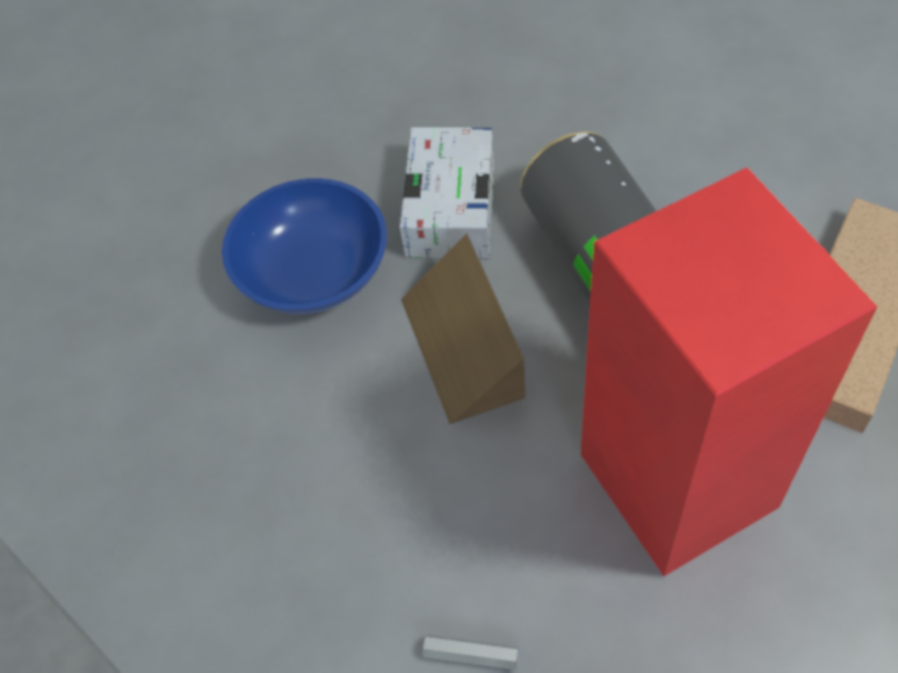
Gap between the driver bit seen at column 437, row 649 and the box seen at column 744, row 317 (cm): 7
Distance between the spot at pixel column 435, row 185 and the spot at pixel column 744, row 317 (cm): 25
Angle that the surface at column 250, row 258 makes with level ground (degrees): 48
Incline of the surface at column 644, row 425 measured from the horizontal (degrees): 90
